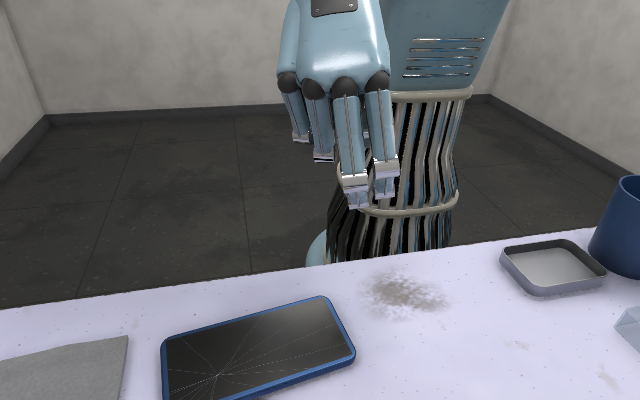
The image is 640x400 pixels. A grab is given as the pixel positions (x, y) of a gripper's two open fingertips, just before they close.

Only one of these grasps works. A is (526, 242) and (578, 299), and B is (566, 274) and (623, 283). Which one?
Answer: A

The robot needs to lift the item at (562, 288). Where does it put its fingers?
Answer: [[524, 241], [583, 300]]

